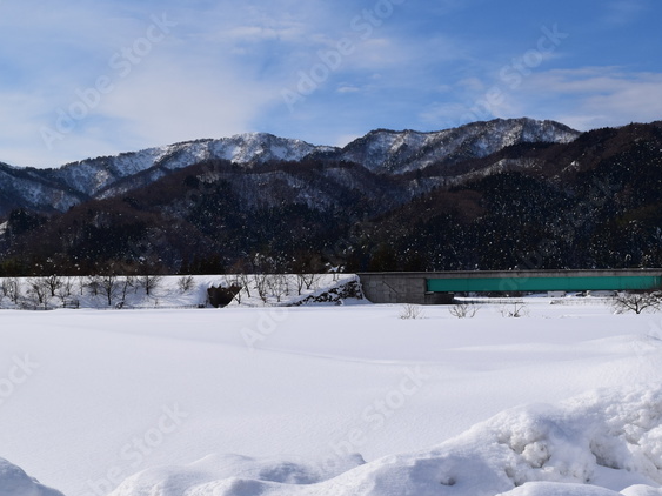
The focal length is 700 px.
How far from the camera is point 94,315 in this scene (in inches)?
1397

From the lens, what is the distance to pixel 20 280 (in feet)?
198

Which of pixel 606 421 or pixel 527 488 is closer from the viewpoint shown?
pixel 527 488

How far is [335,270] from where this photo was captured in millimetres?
61289

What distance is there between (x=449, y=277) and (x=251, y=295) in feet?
56.4

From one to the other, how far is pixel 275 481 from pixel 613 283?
5814 centimetres

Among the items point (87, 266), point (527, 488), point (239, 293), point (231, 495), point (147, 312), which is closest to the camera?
point (527, 488)

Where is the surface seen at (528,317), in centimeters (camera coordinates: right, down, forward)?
(794, 282, 2725)

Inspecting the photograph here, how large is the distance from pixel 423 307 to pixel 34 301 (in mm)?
31204

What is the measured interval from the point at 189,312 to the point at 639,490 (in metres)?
36.3

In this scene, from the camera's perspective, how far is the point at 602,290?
208ft

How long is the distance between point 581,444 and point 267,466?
2.40 m

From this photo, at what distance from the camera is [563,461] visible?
488 centimetres

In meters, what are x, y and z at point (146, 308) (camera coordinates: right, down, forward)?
(-13.46, 4.56, 53.63)

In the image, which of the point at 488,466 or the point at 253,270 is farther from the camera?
the point at 253,270

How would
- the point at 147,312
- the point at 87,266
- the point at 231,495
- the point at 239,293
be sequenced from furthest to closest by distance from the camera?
the point at 87,266
the point at 239,293
the point at 147,312
the point at 231,495

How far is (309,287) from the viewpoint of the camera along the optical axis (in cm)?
5469

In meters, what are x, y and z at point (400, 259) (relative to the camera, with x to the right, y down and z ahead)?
(6.66, 1.10, 65.95)

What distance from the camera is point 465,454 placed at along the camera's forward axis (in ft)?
16.1

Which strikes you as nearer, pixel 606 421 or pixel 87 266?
pixel 606 421

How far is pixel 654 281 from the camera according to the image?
188 feet

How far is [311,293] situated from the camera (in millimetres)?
53490

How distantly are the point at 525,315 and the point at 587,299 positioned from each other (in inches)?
1032
